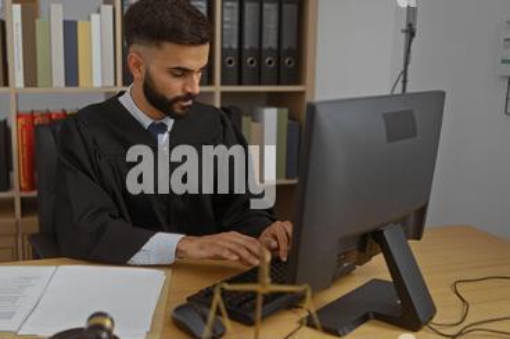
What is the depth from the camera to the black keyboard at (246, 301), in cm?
114.1
